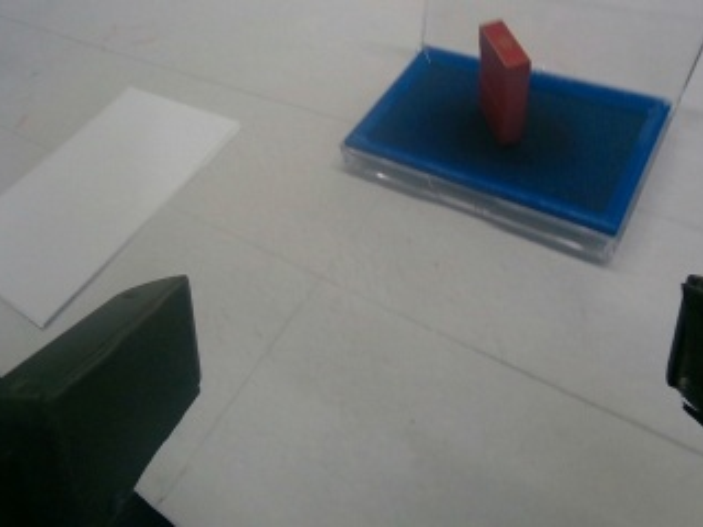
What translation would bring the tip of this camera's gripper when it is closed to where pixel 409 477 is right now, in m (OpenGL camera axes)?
(0.003, -0.068, -0.053)

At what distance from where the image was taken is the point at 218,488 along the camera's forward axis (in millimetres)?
177

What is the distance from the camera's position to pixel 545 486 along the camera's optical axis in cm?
15.3

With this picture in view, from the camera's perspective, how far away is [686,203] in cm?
19.9

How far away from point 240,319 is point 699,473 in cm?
18.1

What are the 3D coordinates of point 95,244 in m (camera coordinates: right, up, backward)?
(-0.133, 0.010, -0.259)

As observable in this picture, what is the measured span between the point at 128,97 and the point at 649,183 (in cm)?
31.8

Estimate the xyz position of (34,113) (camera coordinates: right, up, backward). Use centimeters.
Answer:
(-21.6, 10.3, -34.2)

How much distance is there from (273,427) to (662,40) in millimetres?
289

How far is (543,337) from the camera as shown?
0.18m

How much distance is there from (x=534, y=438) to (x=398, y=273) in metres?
0.09

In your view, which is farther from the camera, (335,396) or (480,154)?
(480,154)

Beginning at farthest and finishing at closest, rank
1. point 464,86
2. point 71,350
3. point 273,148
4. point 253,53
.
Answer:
point 253,53, point 273,148, point 464,86, point 71,350

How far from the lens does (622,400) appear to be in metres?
0.16

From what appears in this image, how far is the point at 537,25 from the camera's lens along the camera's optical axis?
11.25 inches

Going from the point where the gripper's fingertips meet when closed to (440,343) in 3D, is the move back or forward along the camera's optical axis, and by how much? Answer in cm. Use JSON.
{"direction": "forward", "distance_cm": 7.7}

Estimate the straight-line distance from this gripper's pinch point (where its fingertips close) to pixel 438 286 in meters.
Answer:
0.09

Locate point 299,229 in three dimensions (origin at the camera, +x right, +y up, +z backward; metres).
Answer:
(-0.025, 0.017, -0.235)

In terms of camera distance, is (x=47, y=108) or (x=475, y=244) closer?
(x=475, y=244)

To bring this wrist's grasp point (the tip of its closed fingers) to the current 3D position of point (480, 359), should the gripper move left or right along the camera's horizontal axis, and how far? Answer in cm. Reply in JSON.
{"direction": "right", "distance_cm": 3.2}

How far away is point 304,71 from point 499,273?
19.0 cm

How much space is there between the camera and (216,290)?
0.741ft

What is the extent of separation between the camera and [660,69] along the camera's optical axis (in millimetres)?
244

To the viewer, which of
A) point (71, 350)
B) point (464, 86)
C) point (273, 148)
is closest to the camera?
point (71, 350)

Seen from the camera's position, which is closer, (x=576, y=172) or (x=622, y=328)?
(x=622, y=328)

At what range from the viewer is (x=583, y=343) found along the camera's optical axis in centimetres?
17.6

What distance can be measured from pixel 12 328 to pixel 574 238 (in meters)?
0.26
